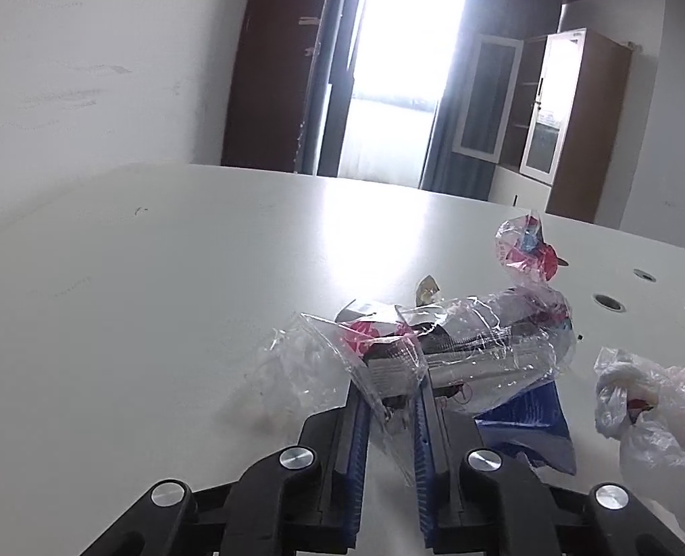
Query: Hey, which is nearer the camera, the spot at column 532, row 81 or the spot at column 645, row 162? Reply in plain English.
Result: Checking the spot at column 532, row 81 against the spot at column 645, row 162, the one with less depth is the spot at column 645, row 162.
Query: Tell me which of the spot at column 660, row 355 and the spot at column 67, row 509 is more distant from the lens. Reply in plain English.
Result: When the spot at column 660, row 355 and the spot at column 67, row 509 are compared by camera distance, the farther is the spot at column 660, row 355.
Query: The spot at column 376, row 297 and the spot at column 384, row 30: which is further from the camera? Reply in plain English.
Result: Out of the spot at column 376, row 297 and the spot at column 384, row 30, the one further from the camera is the spot at column 384, row 30.
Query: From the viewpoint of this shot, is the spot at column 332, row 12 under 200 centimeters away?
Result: nope
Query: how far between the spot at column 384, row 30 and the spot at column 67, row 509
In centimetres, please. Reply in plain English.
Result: Measured in 3D, the distance from the spot at column 384, row 30 to the spot at column 67, row 509 is 362 centimeters.
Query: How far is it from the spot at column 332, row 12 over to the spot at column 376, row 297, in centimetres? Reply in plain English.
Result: Measured in 3D, the distance from the spot at column 332, row 12 to the spot at column 376, row 297 is 291 centimeters.
